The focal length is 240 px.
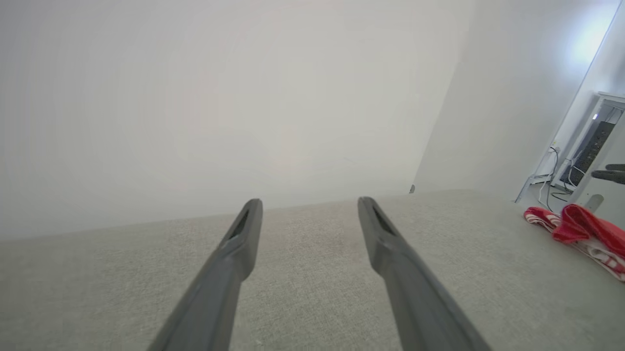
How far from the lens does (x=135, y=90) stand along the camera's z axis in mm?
339

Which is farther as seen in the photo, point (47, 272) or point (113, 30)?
point (113, 30)

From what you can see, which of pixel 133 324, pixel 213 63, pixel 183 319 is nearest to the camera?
pixel 183 319

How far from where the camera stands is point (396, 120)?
60.0 cm

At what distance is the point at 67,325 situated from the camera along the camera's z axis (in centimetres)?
16.9

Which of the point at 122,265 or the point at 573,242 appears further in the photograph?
the point at 573,242

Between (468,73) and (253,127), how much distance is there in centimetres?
61.5

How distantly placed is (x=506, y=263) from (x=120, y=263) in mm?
443

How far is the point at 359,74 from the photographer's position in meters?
0.50

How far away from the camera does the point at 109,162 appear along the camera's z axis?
0.36 m

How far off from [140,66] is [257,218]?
0.36 meters

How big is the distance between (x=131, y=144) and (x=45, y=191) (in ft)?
0.44

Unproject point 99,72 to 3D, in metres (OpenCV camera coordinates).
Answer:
(-0.281, -0.125, 0.312)

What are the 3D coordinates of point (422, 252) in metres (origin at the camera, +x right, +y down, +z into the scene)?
(0.138, 0.107, 0.299)

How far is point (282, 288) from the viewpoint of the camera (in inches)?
8.87

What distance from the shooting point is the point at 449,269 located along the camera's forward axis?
0.900ft

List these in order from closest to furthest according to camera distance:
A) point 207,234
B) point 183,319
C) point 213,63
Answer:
point 183,319, point 207,234, point 213,63

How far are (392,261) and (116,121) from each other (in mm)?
417

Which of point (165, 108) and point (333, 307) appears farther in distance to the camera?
point (165, 108)

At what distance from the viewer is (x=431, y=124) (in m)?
0.67

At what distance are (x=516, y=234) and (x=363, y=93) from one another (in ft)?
1.23

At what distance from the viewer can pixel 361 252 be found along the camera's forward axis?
0.28m

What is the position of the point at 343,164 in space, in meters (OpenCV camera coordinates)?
(0.076, -0.007, 0.577)
